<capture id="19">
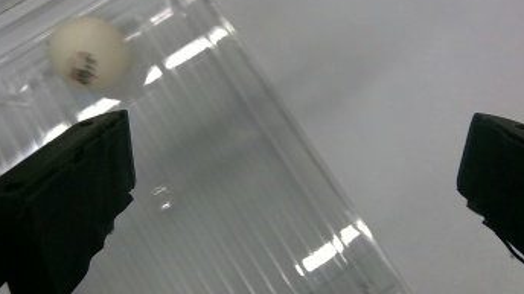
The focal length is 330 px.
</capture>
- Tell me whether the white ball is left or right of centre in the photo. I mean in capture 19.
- left
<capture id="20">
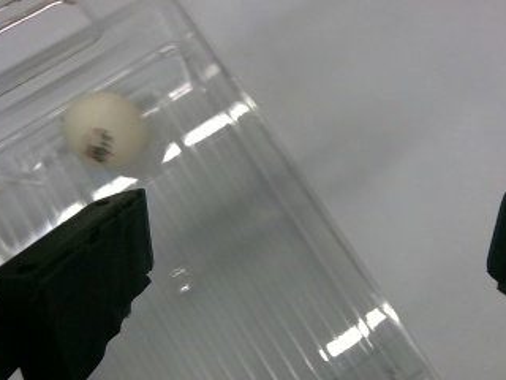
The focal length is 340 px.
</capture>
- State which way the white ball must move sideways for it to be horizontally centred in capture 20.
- right
